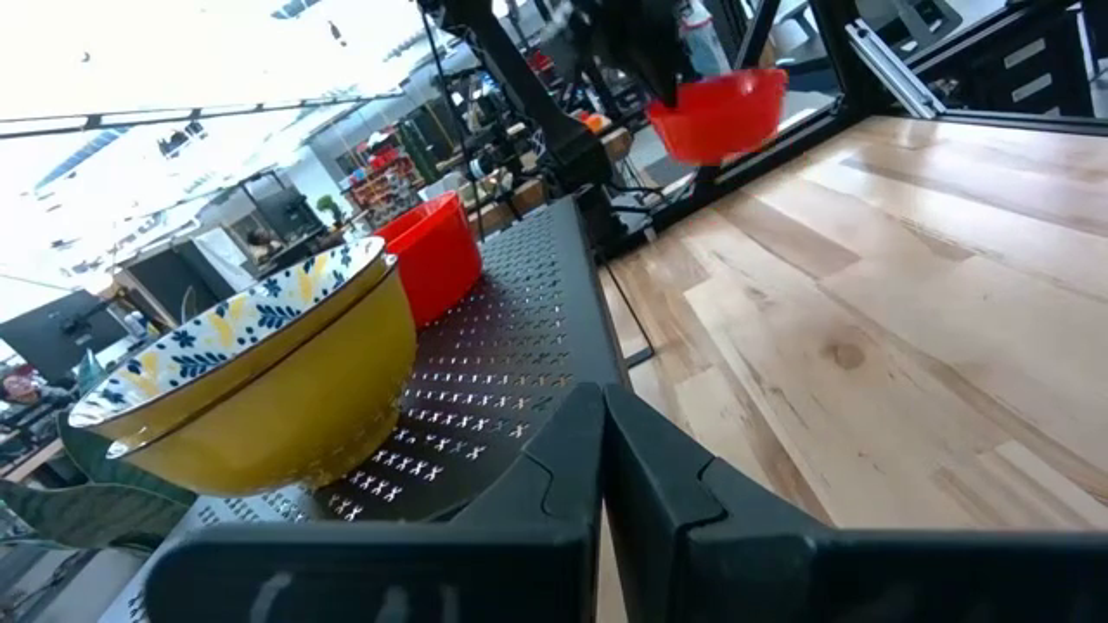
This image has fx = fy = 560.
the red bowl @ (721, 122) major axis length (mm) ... 105
